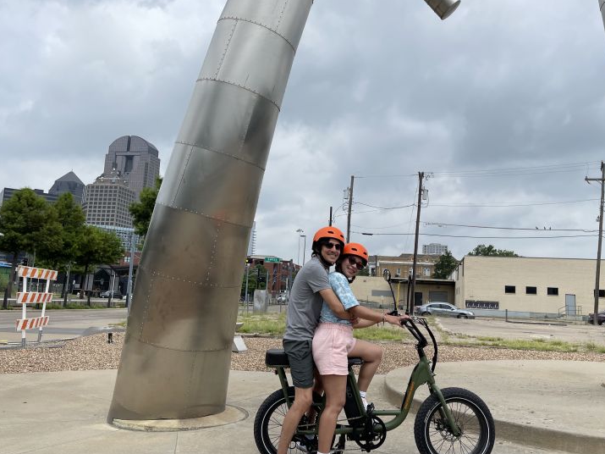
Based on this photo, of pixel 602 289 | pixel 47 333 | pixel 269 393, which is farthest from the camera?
pixel 602 289

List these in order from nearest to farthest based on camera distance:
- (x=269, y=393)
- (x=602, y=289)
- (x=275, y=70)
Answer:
(x=275, y=70) < (x=269, y=393) < (x=602, y=289)

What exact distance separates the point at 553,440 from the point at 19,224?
34512 millimetres

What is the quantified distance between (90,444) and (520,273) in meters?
56.0

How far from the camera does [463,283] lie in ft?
187

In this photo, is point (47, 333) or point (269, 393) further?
point (47, 333)

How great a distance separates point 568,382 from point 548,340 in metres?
13.1

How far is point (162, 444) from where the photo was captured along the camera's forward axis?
15.4 feet

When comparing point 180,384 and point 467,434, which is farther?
point 180,384

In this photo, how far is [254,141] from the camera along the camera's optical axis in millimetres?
5747

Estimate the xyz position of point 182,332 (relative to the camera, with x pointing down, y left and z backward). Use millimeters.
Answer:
(989, 1129, -5350)

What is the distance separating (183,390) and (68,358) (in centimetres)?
620

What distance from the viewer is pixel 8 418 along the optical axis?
18.6ft

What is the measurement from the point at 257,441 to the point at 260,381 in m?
4.27

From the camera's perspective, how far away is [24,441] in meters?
4.76

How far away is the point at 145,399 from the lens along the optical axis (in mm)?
5261

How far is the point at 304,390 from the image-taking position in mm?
3831

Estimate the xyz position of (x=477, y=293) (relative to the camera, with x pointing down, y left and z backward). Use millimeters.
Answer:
(6592, -17413, -55840)

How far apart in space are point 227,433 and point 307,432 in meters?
1.37

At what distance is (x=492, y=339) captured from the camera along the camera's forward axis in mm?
18398

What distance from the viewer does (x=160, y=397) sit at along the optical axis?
208 inches

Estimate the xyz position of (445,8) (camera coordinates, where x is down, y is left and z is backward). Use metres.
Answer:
(-4.05, -2.65, -10.29)

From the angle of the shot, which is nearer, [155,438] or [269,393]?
[155,438]
